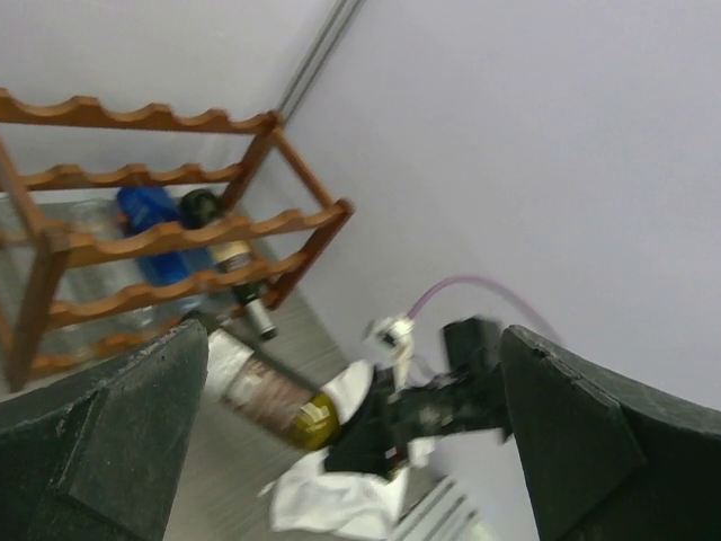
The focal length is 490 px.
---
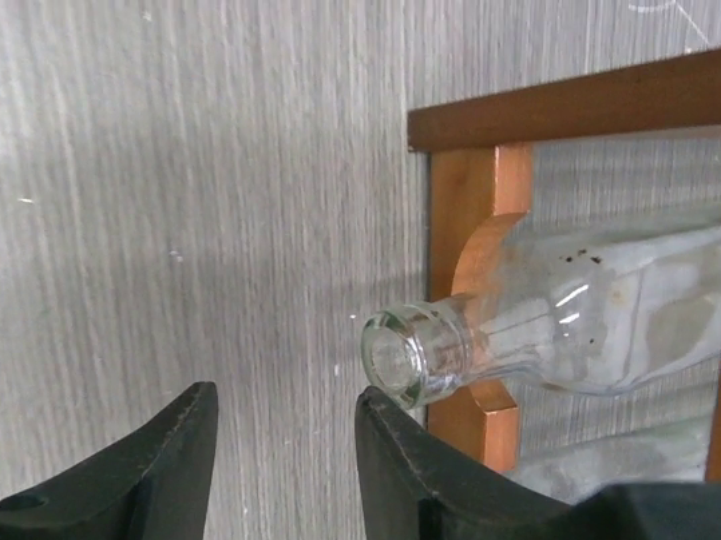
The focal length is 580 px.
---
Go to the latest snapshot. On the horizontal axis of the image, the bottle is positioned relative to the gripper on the right.
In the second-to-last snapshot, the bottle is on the left.
